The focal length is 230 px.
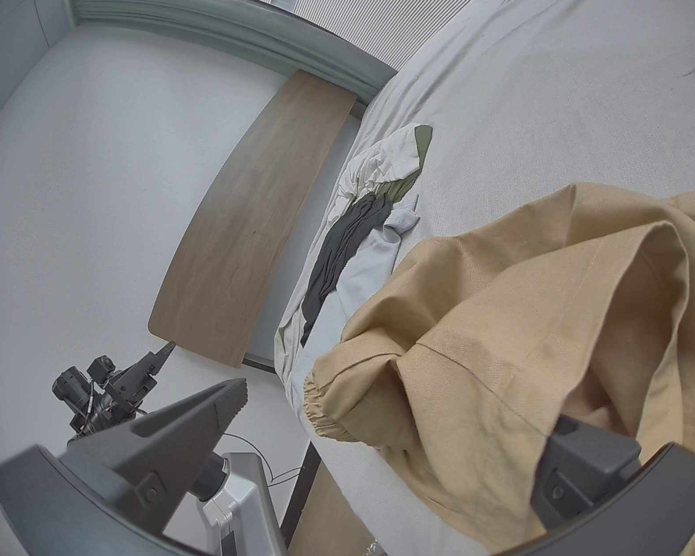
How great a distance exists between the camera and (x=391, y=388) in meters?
0.12

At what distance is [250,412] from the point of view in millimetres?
876

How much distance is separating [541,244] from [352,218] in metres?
0.39

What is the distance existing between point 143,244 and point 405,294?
3.461ft

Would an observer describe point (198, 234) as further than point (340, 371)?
Yes

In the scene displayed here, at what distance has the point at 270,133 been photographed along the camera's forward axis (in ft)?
3.03

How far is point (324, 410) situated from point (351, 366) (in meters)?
0.04

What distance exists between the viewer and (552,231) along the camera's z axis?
0.345 ft

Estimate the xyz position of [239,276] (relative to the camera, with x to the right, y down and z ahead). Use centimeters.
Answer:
(-41.4, -0.5, 83.4)

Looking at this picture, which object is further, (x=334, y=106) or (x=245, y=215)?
(x=334, y=106)

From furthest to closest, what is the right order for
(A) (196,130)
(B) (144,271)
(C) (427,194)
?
(A) (196,130), (B) (144,271), (C) (427,194)

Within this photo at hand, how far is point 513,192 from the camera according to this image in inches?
7.38

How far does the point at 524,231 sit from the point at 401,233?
0.23 meters

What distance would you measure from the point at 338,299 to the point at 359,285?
68 mm

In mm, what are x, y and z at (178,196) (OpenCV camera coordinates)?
(-716, -335, 806)

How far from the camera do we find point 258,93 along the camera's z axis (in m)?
0.98

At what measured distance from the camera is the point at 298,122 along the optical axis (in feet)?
3.19

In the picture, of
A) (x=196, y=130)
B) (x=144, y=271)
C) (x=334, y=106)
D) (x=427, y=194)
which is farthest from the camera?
(x=334, y=106)

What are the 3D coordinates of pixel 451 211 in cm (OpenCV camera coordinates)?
(13.1, -8.3, 26.6)

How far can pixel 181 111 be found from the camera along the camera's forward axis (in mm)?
808

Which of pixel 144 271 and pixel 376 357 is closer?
pixel 376 357

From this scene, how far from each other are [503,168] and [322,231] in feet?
2.24

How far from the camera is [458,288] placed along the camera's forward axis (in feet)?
0.53
